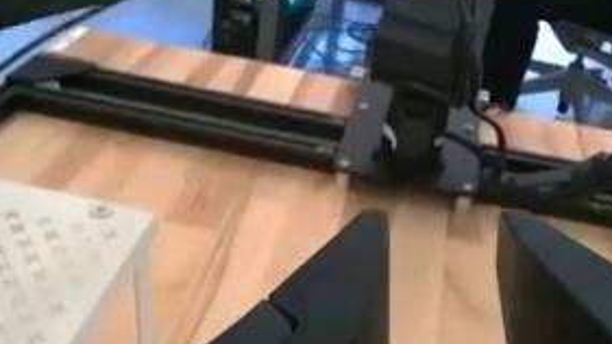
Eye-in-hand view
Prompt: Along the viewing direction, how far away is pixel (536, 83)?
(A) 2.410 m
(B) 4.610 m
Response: (A)

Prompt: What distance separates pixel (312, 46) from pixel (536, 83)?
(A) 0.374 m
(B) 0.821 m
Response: (B)

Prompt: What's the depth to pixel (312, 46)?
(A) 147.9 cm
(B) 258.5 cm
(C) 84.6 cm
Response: (B)

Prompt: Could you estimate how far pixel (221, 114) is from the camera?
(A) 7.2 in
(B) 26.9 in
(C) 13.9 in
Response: (B)

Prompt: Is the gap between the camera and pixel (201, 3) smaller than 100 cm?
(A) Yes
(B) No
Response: (B)

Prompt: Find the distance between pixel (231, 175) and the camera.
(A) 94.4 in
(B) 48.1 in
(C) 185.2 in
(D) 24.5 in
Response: (D)

